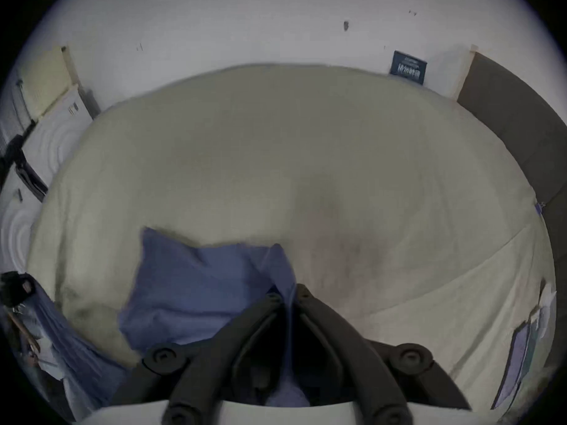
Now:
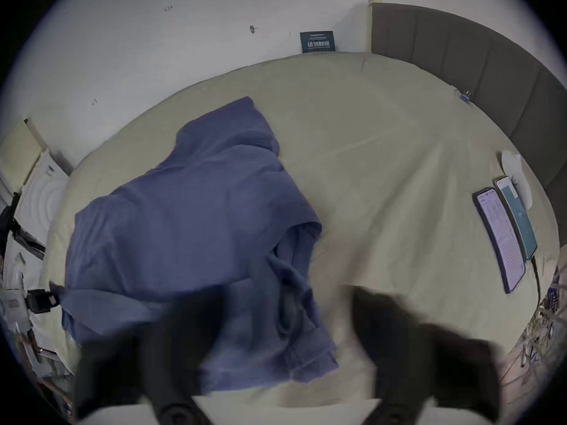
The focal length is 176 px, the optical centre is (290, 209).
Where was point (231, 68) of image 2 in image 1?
[307, 62]
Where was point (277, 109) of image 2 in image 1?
[391, 165]
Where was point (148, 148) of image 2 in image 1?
[182, 136]
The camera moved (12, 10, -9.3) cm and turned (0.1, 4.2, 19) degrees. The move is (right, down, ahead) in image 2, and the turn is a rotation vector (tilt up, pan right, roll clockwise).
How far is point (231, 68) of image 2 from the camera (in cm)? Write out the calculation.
In image 1: (307, 62)
Lens distortion: too large to triangulate
Depth by eye ~ 64.5 cm
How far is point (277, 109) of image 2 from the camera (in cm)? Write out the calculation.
In image 1: (391, 165)
Lens distortion: too large to triangulate
Depth by eye ~ 31.1 cm
